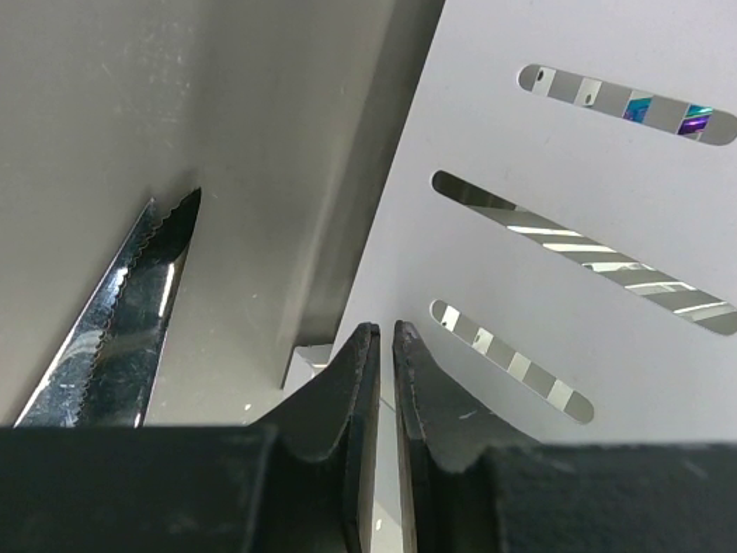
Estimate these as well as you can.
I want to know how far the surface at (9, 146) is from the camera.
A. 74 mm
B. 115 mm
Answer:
B.
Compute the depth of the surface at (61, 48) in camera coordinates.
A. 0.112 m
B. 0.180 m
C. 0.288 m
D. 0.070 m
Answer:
A.
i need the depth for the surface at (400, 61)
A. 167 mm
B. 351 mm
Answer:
A.
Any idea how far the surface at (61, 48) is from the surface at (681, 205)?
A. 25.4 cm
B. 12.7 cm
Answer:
B.
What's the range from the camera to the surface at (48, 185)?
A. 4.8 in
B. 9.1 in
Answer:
A.
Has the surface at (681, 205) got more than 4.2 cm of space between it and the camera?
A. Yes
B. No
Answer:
A.
